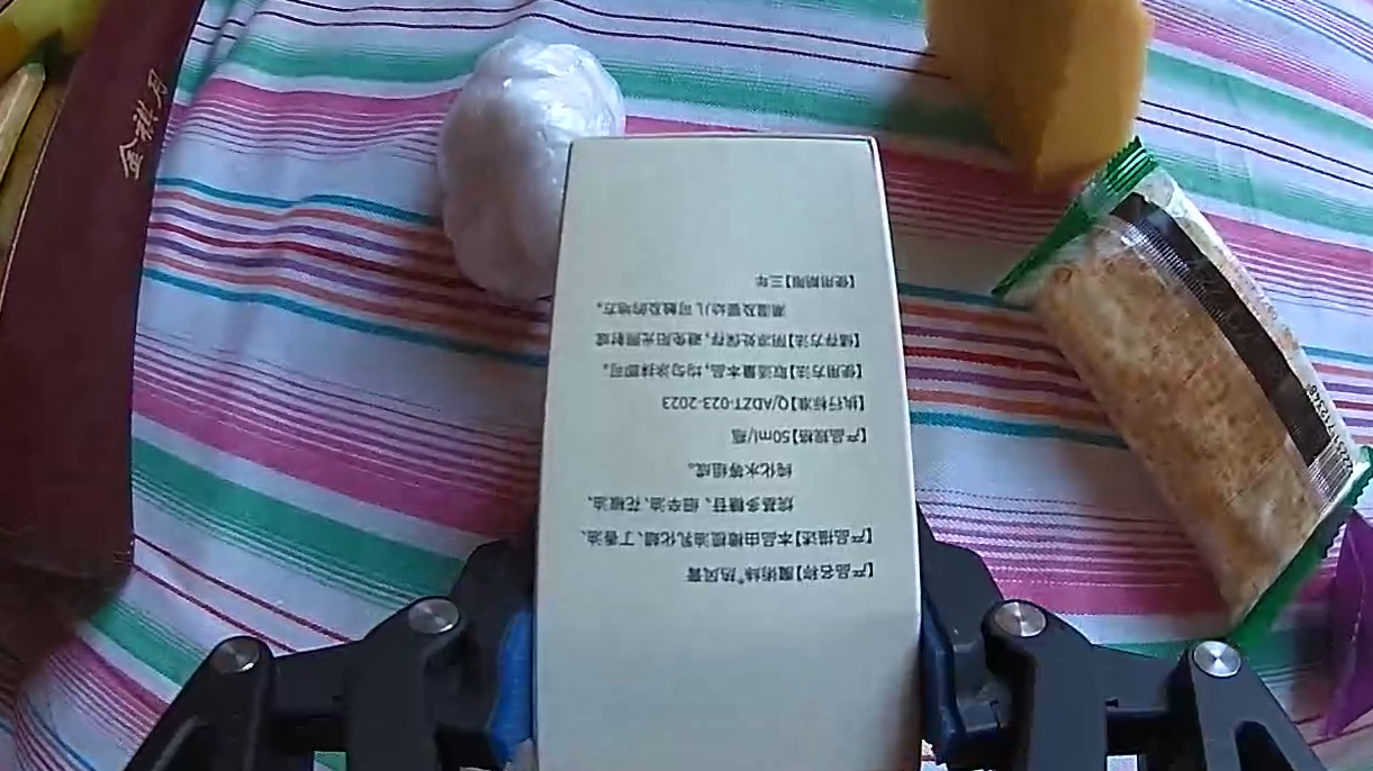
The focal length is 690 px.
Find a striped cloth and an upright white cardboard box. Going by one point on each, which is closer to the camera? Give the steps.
Striped cloth: pixel (1291, 79), depth ≈ 19.0 cm
Upright white cardboard box: pixel (729, 450), depth ≈ 9.1 cm
Comparison: 9.1 < 19.0
Closer: upright white cardboard box
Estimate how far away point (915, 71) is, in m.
0.186
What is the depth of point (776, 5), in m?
0.197
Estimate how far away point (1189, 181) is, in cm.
17.1
